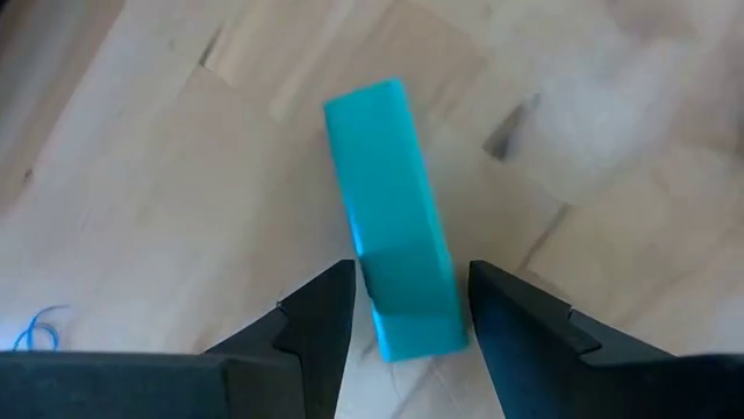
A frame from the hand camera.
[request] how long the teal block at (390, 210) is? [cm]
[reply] 7 cm or so.
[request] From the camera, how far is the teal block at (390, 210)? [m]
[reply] It's about 0.10 m away.
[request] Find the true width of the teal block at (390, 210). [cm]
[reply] 2 cm, roughly.
